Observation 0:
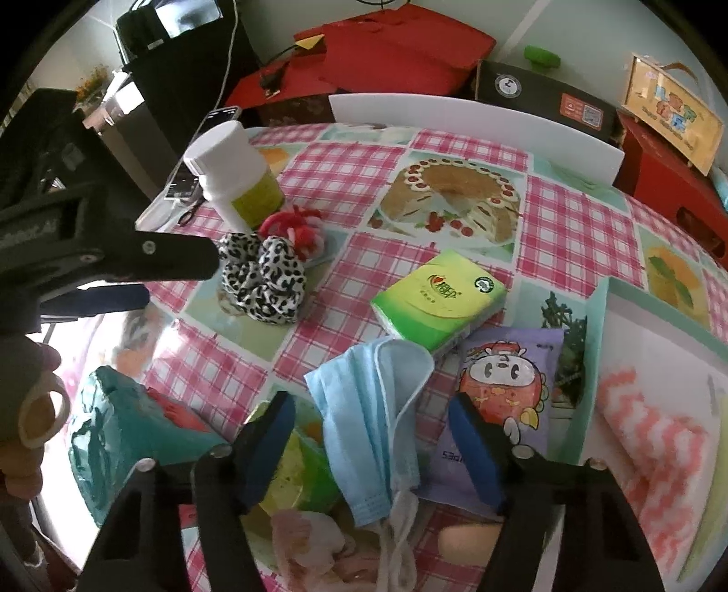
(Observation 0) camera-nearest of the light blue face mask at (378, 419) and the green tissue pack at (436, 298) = light blue face mask
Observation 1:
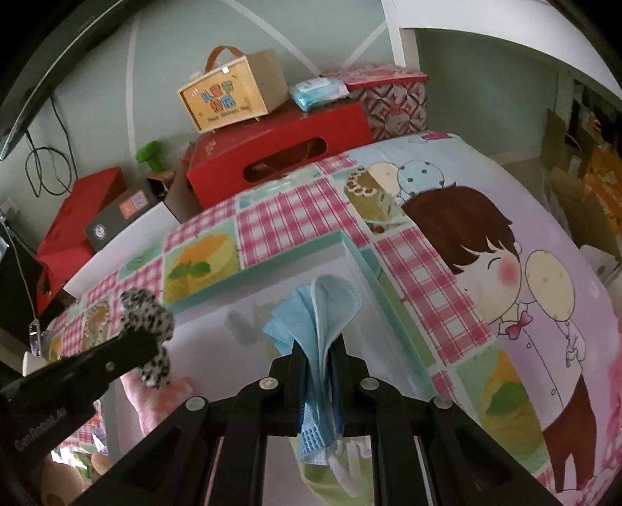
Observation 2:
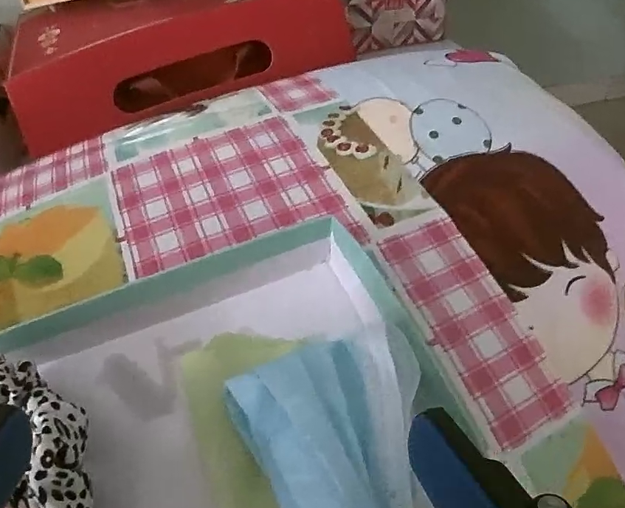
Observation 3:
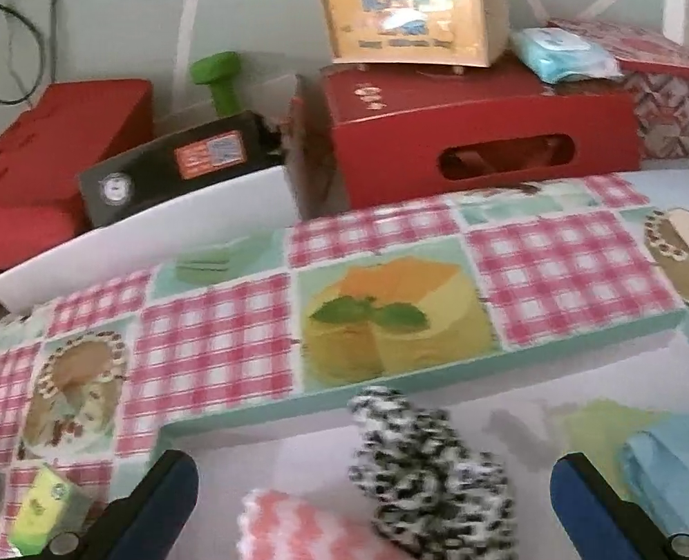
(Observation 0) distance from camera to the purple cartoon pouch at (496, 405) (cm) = 11.8
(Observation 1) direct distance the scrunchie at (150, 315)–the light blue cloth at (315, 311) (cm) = 10.5
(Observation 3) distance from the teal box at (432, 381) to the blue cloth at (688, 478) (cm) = 12.8
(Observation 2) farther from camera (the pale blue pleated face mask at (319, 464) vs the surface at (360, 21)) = surface at (360, 21)
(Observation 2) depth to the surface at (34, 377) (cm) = 15.3
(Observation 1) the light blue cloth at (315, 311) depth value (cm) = 10.9
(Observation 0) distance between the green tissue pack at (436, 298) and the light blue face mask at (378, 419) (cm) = 7.0
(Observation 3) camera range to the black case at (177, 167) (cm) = 35.2
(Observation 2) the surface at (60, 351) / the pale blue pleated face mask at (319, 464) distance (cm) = 13.5
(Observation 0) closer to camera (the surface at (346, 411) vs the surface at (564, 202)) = surface at (346, 411)
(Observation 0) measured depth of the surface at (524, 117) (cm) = 22.1
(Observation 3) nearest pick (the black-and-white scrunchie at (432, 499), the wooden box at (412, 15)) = black-and-white scrunchie
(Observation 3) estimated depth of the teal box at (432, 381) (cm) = 19.0
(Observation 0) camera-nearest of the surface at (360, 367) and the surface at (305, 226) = surface at (360, 367)
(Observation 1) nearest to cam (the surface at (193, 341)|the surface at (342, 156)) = surface at (193, 341)
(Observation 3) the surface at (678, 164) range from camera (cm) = 44.0
